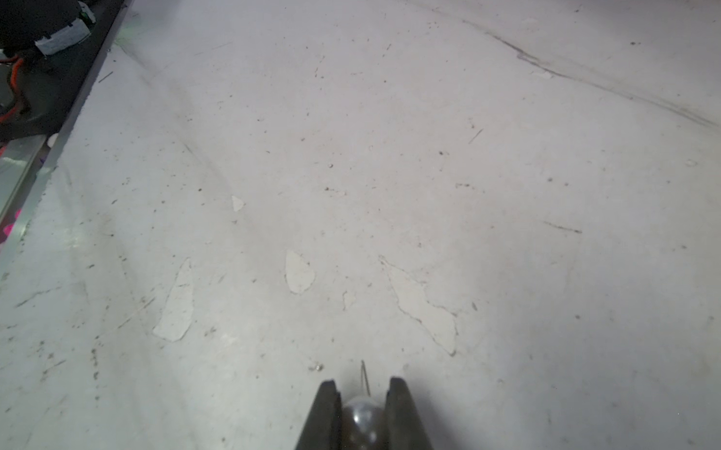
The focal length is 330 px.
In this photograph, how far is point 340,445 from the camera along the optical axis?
9.2 cm

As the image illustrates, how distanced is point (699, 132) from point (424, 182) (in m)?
0.127

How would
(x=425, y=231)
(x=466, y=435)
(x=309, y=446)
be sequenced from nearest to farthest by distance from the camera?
(x=309, y=446) < (x=466, y=435) < (x=425, y=231)

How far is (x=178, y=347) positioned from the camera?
0.385 feet

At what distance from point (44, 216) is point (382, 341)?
6.69 inches

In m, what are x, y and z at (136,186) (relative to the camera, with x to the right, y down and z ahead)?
(-0.111, -0.018, 0.161)

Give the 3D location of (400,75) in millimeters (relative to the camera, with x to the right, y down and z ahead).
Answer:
(23, -82, 190)

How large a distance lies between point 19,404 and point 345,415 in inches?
4.44

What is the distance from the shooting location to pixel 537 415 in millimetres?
98

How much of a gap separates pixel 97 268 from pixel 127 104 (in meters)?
0.112

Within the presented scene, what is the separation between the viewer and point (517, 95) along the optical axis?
17.1 centimetres

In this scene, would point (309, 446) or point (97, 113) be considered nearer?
point (309, 446)

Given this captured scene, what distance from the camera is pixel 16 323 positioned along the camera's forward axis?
0.128 metres

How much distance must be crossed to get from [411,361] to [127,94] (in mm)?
225

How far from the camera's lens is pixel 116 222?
0.150 metres

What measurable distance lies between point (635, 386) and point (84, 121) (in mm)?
284

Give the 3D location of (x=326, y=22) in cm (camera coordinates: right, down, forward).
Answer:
(-2.4, -13.6, 23.0)

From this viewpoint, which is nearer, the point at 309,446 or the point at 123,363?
the point at 309,446

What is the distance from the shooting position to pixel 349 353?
0.365 ft

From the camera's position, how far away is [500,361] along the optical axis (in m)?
0.106

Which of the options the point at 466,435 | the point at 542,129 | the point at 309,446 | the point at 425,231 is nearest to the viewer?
the point at 309,446

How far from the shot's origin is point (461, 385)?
0.340ft

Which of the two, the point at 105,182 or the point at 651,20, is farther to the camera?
the point at 651,20
